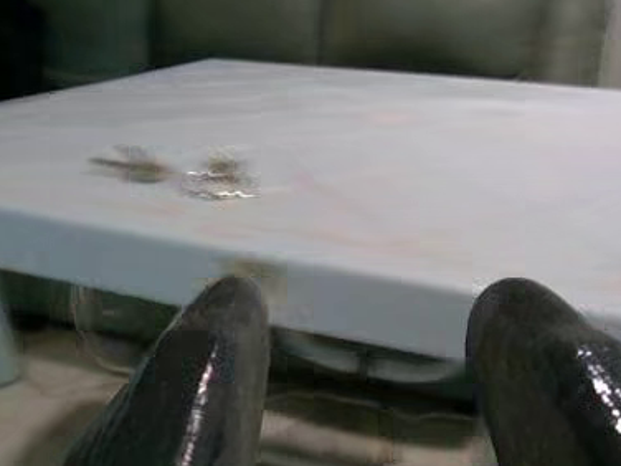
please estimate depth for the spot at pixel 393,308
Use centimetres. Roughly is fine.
33 cm.
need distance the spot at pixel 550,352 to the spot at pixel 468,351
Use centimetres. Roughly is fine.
3 cm.
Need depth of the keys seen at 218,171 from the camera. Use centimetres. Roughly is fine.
51 cm.
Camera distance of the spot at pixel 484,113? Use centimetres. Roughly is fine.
80 cm.
